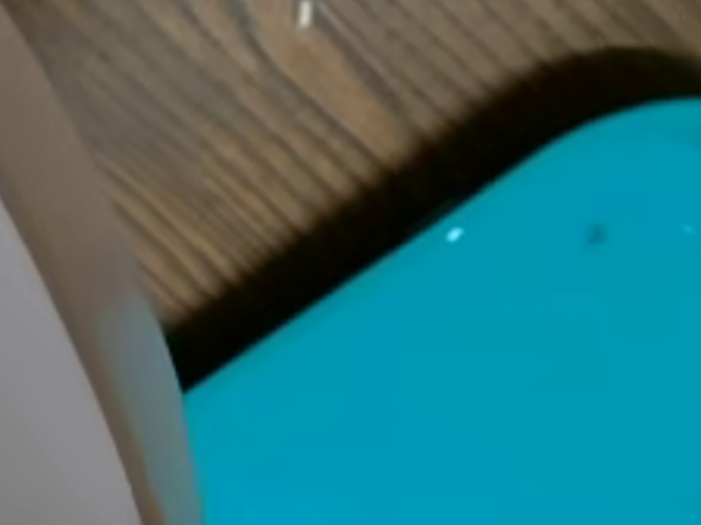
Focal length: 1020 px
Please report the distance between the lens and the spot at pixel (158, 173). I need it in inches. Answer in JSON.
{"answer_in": 8}
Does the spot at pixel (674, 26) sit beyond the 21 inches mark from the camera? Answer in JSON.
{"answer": false}
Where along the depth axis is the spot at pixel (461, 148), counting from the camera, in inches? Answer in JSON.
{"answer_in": 9}
